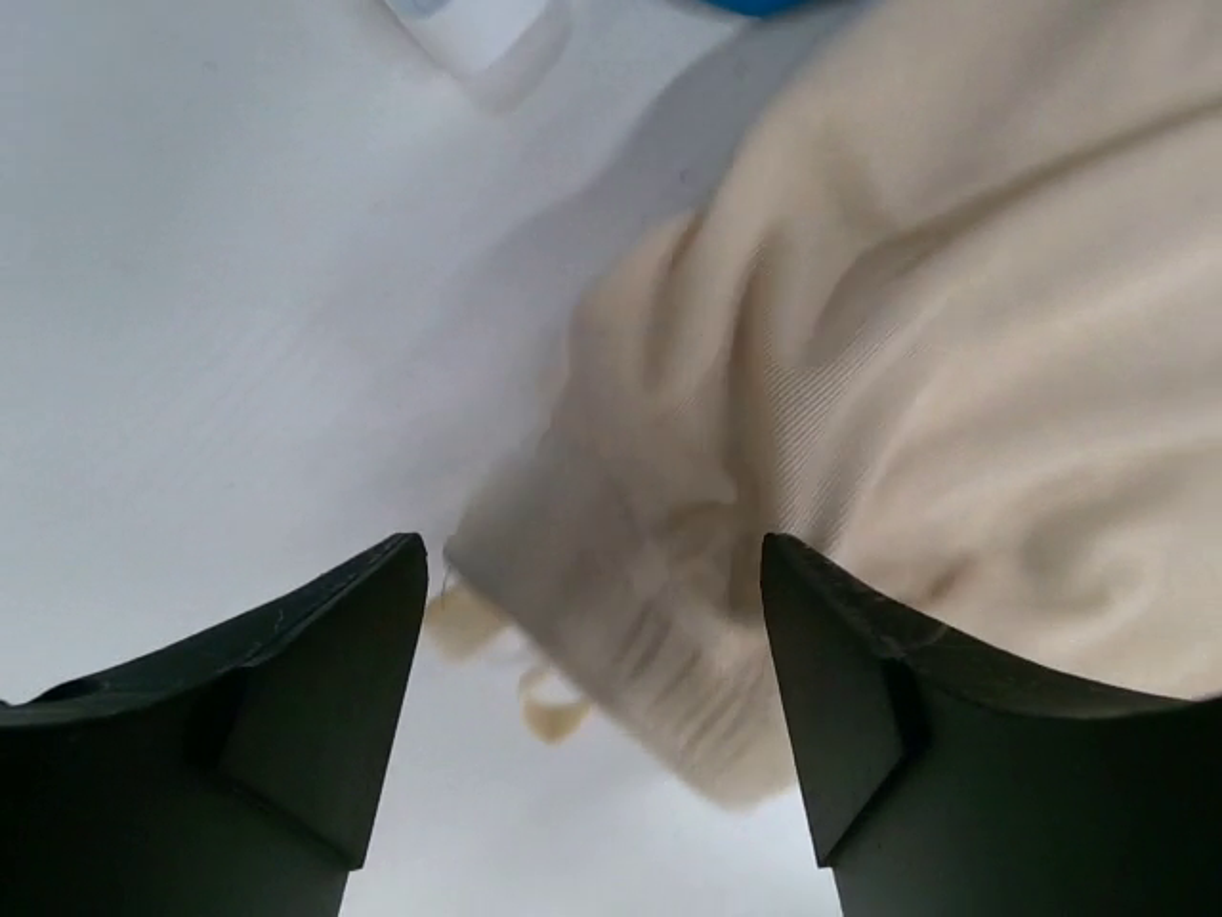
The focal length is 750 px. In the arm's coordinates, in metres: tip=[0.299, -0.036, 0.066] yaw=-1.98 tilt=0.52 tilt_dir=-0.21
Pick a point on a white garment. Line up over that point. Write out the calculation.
White garment: pixel (923, 352)
Going straight down, the gripper lands at: (609, 481)
Error right in the image: about 0.066 m
Error up in the image: about 0.035 m
Image right, in the arm's axes = (cos(yaw), sin(yaw)) = (cos(-1.98), sin(-1.98)) = (-0.398, -0.917)
Image up, in the arm's axes = (-sin(yaw), cos(yaw)) = (0.917, -0.398)
Move = error right * image right + error up * image up = 0.066 * (-0.398, -0.917) + 0.035 * (0.917, -0.398) = (0.006, -0.074) m
Target = tip + move = (0.299, -0.036) + (0.006, -0.074) = (0.305, -0.110) m
Length of the move = sqrt(0.006^2 + (-0.074)^2) = 0.074 m
Lined up already (within 0.02 m)? 0.074 >= 0.02, so no
